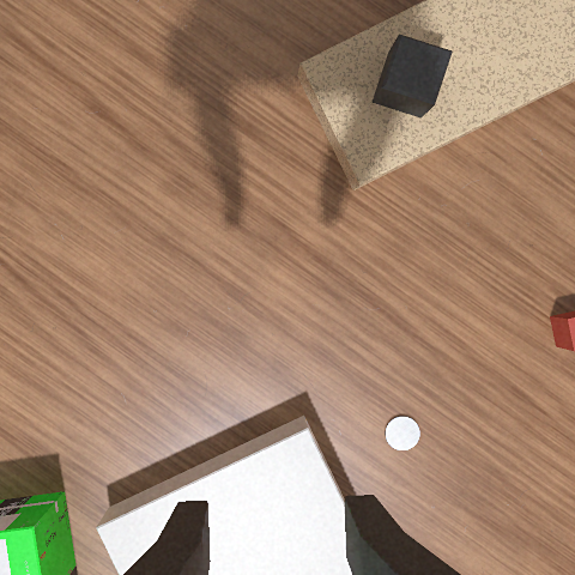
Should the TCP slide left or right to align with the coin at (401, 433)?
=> right
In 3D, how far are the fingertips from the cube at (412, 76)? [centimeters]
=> approx. 21.2 cm
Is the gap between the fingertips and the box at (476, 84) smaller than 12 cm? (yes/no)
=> no
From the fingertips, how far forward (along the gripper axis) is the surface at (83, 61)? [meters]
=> approx. 0.172 m
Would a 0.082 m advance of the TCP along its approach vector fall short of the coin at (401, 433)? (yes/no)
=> yes
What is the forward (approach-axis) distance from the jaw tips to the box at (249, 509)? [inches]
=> approx. 5.7 in
